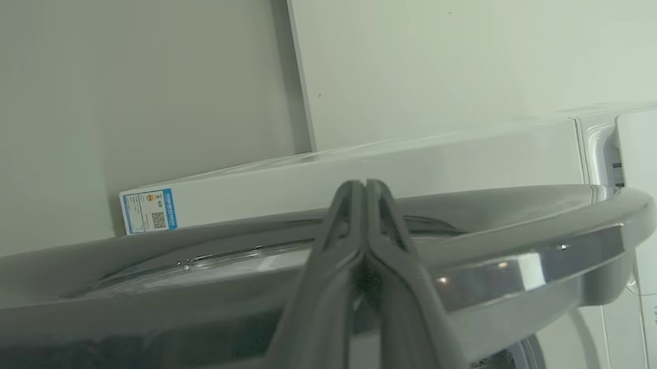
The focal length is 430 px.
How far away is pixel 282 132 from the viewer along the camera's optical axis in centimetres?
128.9

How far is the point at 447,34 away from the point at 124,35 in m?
0.762

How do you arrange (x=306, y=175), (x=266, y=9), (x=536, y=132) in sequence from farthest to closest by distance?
(x=266, y=9), (x=306, y=175), (x=536, y=132)

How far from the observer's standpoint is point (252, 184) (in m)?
0.612

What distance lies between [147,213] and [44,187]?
5.82 inches

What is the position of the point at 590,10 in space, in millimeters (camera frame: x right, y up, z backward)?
(609, 401, -891)

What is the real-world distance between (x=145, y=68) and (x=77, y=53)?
14.5cm

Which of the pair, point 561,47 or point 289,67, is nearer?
point 561,47

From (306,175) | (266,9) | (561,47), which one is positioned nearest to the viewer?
(306,175)

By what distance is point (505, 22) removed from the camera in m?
0.987

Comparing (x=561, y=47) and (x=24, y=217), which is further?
(x=561, y=47)

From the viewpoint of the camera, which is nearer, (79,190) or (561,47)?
(79,190)

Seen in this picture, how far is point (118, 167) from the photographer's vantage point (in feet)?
2.527

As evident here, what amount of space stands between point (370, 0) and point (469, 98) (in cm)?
40.8

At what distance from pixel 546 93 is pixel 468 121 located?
0.196 meters

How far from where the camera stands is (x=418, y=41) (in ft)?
3.622

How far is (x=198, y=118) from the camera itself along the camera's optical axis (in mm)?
973

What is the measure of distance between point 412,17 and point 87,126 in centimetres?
82.1

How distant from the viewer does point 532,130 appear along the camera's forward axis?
44.1 centimetres

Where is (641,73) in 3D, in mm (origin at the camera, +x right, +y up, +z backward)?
(699, 243, -863)

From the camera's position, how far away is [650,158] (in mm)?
415

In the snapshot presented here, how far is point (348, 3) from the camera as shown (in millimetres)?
1192

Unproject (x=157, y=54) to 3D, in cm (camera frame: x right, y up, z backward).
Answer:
(-35.7, 27.3, -88.0)
